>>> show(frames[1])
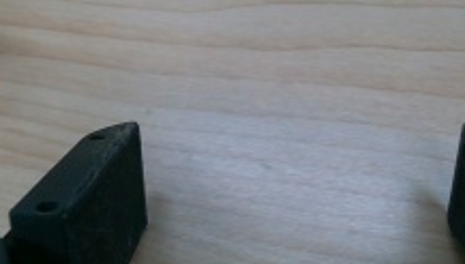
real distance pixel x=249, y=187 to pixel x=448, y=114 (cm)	5.5
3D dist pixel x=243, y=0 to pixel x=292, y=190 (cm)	6.1
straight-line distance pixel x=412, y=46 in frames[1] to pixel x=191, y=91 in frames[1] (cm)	6.2
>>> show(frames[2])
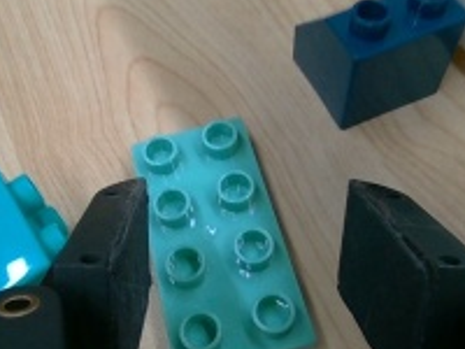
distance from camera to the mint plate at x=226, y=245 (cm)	12.0
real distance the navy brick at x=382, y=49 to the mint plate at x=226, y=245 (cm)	6.0
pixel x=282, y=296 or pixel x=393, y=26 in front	pixel x=282, y=296
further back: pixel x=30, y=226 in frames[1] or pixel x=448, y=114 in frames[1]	pixel x=448, y=114 in frames[1]
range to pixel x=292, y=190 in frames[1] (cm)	10.8
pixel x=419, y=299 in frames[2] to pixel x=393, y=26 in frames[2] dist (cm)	7.9
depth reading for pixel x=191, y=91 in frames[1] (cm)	12.3
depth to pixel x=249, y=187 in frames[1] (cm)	10.9
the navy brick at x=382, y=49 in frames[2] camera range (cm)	12.6
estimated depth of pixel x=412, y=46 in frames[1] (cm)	12.7
